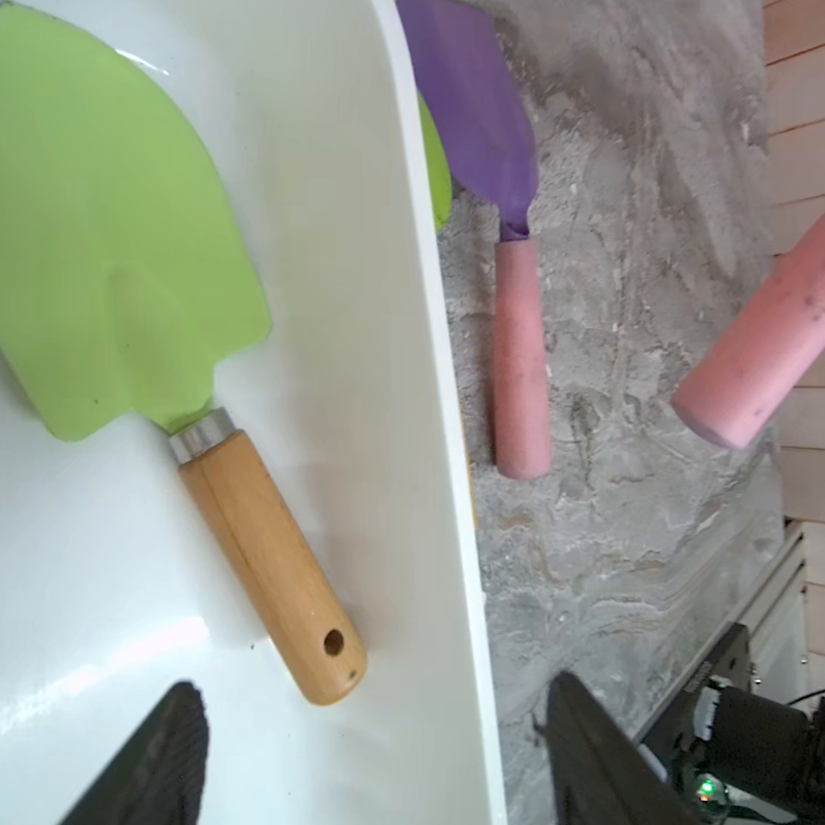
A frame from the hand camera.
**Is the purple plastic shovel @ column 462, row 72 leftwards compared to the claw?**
No

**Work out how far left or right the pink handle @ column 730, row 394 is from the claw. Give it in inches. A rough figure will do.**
Probably 4 in to the right.

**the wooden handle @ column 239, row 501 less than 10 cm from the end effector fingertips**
Yes

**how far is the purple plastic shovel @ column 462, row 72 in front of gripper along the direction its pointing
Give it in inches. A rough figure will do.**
8 in in the pointing direction.

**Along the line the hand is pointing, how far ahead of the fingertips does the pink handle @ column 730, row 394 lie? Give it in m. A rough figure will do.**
About 0.08 m.

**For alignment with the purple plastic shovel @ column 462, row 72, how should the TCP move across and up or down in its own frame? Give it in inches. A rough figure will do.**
It's 1 in to the right and 3 in up in the gripper's frame.

